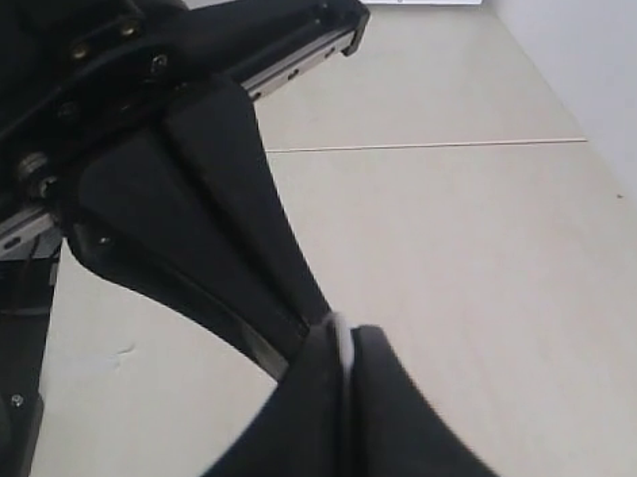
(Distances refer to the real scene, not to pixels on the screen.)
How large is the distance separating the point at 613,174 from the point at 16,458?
0.76m

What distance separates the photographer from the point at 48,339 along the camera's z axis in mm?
655

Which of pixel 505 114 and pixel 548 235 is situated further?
pixel 505 114

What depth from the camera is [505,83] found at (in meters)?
1.02

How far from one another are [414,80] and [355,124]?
0.511ft

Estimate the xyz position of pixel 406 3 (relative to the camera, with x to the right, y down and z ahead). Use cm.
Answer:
(15.5, -41.5, 114.8)

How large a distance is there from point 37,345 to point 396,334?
0.34 metres

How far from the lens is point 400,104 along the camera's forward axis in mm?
958

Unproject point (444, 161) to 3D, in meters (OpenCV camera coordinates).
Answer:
(0.168, -0.103, 0.878)

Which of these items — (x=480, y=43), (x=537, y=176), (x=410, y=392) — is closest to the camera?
(x=410, y=392)

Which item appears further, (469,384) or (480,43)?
(480,43)

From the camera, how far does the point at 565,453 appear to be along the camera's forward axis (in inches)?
24.22

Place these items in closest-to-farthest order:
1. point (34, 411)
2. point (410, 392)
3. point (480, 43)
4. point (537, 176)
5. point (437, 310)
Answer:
point (410, 392) < point (34, 411) < point (437, 310) < point (537, 176) < point (480, 43)

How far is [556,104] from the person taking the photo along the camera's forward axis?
988 mm

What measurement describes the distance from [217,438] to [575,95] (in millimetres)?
695

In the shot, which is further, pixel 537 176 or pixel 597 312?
pixel 537 176

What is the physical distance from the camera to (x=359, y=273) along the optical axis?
73.7 centimetres

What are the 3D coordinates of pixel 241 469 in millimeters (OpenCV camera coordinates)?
(-8, 25, 76)

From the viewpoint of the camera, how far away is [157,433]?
23.68 inches

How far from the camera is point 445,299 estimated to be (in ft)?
2.37

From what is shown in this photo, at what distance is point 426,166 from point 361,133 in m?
0.10

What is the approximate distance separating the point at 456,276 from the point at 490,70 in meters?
0.44

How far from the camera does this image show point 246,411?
620mm
